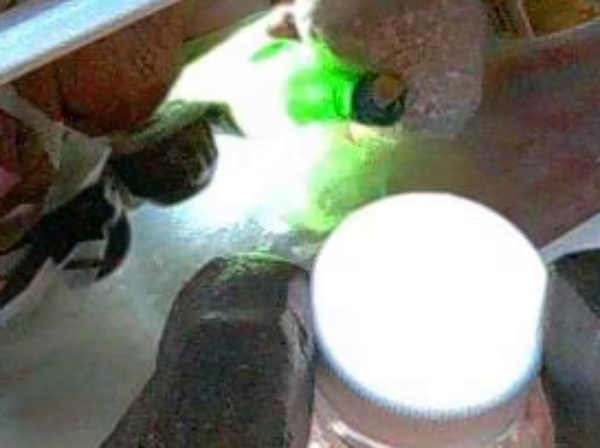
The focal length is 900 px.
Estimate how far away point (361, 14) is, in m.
0.483
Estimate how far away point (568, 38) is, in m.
0.516
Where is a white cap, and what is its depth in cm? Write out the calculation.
Location: (429, 284)
Opposite edges: (315, 322), (541, 322)
Size in pixels = 541 - 315 = 226 px
Real size ~ 2.4 cm
Distance = focal length * real size / size in pixels = 900 * 2.4 / 226 = 9.6 cm
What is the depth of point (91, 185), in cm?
45.7
